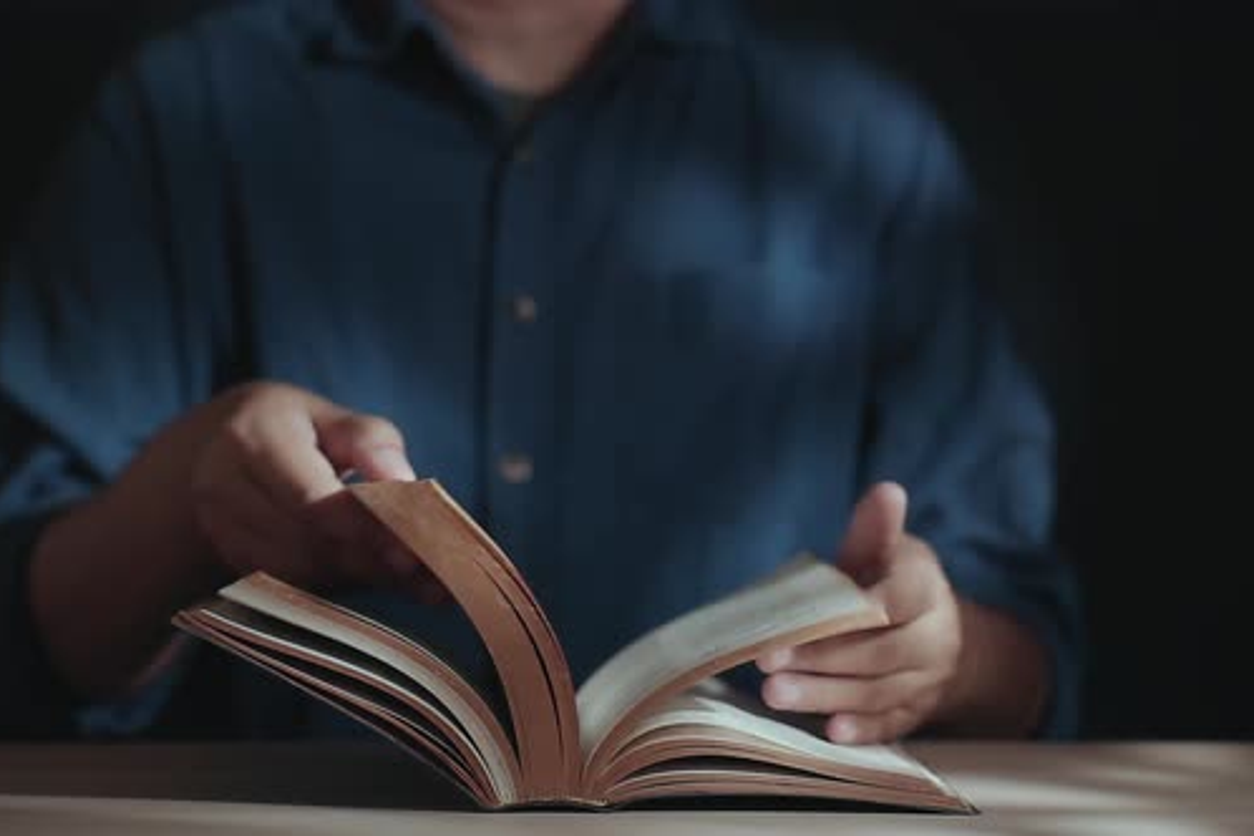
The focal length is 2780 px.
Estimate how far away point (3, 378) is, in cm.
147.5
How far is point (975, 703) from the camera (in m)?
1.361
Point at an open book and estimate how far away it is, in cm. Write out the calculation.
Position in the image: (545, 716)
Endpoints: (190, 610), (968, 807)
Size in pixels = √((968 - 190)² + (807 - 610)²) = 803 px
Actual size ≈ 29.0 cm
Distance = focal length × actual size / size in pixels = 2780 × 29.0 / 803 = 100.4 cm
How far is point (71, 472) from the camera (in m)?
1.478
